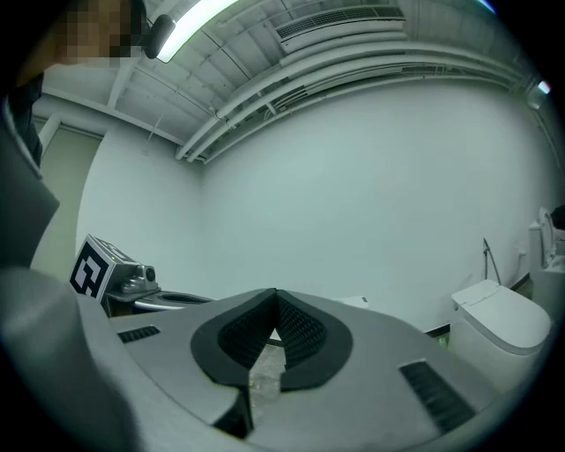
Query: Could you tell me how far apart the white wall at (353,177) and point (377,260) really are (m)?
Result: 0.680 metres
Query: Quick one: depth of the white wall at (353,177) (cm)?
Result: 96.5 centimetres
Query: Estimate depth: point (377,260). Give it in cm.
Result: 84.6 centimetres
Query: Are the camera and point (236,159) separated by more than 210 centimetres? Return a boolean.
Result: false
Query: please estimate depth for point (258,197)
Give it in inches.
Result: 53.3 inches
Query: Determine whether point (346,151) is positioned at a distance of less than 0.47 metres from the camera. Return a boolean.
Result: false
